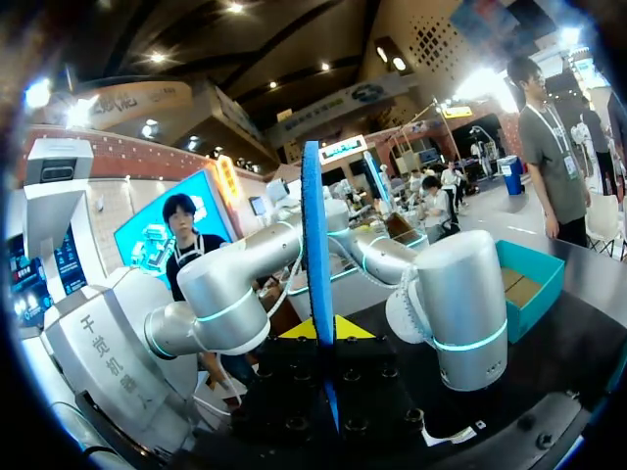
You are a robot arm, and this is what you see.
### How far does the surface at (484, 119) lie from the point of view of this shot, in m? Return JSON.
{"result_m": 4.122}

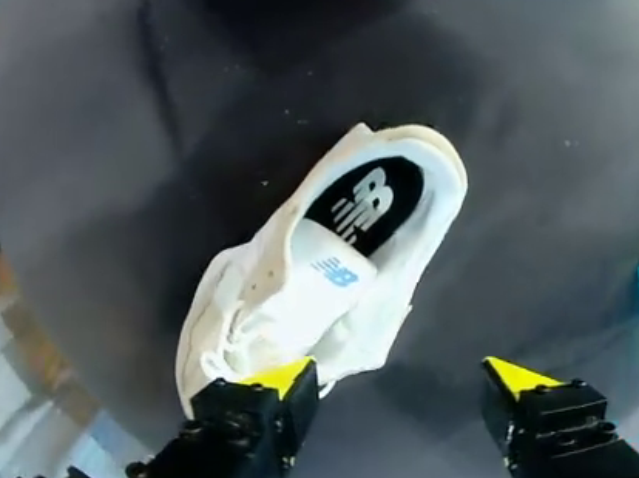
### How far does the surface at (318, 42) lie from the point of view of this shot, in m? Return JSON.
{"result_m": 0.237}

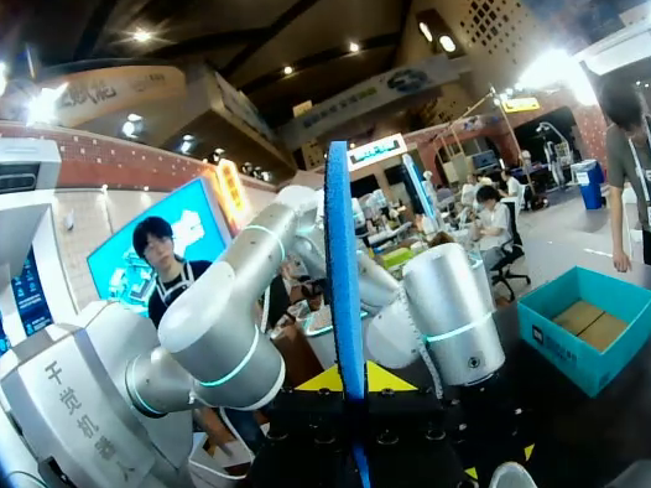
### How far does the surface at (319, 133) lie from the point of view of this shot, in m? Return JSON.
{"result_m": 6.422}

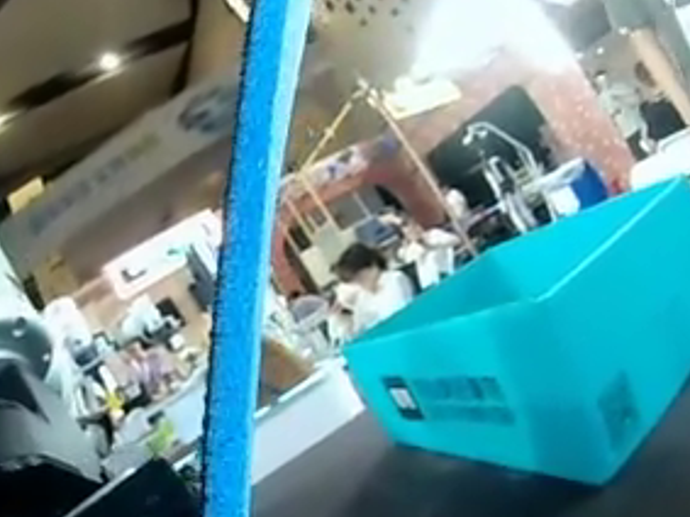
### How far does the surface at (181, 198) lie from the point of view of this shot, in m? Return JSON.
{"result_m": 6.610}

